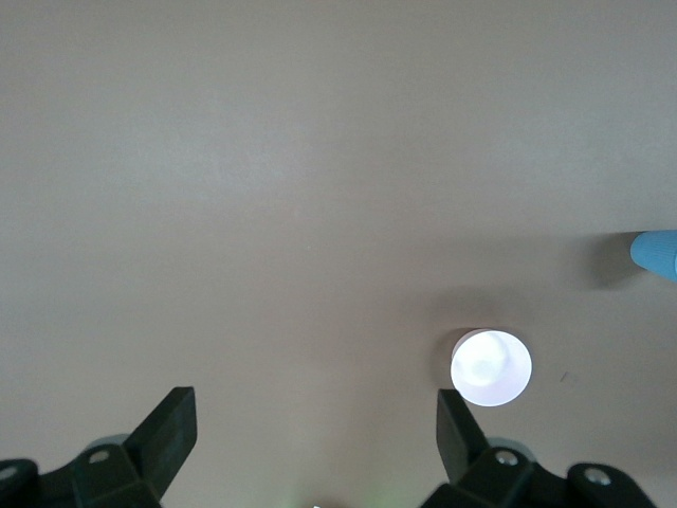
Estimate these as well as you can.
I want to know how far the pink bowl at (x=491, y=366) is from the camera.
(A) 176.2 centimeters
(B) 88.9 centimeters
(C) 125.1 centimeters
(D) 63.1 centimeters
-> D
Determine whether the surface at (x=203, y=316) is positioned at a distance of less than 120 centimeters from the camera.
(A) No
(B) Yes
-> B
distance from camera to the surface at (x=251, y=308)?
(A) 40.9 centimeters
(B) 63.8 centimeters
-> B
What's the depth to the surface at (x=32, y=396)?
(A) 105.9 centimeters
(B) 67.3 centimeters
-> B
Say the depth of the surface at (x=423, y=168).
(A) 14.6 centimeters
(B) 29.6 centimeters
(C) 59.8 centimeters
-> C
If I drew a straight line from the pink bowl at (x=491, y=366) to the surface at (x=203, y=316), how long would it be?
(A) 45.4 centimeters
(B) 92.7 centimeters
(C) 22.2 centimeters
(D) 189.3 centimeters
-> A
